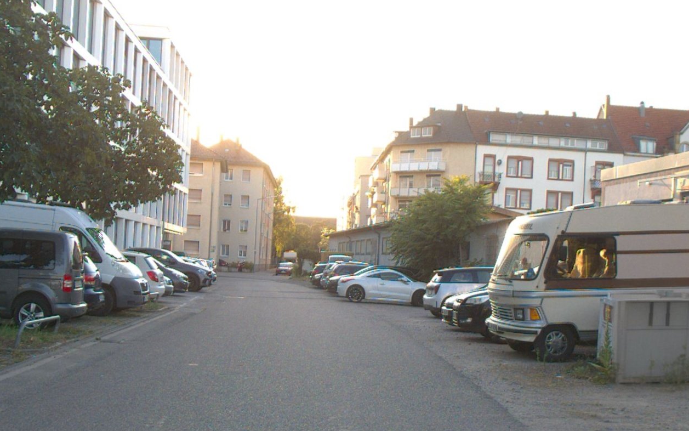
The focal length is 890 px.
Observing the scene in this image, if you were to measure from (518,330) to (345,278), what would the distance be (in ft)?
68.3

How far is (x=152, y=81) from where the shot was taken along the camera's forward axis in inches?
2428

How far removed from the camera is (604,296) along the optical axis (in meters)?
14.7

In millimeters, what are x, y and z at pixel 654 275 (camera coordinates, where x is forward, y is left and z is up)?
(15125, -5230, -967)

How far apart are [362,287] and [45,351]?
2274cm

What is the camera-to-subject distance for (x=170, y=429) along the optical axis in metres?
7.90

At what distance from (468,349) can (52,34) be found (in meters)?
9.18

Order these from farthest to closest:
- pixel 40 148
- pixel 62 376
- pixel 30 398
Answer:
pixel 40 148
pixel 62 376
pixel 30 398

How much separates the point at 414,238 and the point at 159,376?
28.3 m

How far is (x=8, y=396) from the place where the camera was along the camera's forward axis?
9.51 metres

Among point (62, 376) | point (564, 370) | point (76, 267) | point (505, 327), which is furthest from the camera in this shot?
point (76, 267)

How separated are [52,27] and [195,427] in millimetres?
8524

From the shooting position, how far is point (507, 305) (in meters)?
15.5

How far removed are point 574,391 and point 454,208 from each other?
78.6 ft

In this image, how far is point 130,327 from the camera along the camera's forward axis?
61.3ft

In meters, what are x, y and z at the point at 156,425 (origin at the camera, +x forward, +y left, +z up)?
(8.07, 1.74, -1.85)

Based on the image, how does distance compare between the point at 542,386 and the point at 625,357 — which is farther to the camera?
the point at 625,357

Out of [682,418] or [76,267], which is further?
[76,267]

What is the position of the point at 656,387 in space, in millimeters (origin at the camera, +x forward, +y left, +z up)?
(12075, -4228, -2231)

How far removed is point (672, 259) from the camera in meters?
14.7

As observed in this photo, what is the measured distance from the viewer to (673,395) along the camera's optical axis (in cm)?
1150

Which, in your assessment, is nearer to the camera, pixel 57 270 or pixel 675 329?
pixel 675 329

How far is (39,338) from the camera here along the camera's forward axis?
14.0 m
